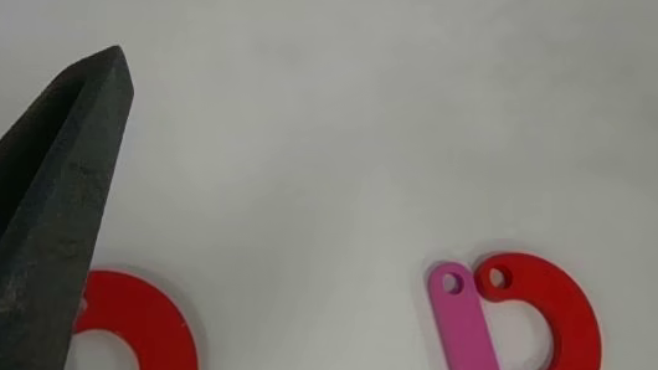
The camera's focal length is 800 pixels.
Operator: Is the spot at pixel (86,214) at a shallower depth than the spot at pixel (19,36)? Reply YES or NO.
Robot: YES.
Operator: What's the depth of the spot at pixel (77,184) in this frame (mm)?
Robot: 101 mm.
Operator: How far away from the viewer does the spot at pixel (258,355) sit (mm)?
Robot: 303 mm.
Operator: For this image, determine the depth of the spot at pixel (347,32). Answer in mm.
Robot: 350 mm.
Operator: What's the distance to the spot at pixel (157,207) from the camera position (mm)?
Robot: 311 mm.
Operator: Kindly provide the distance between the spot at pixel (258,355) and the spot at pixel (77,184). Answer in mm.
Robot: 211 mm.
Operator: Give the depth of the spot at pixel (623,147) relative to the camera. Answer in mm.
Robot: 360 mm.
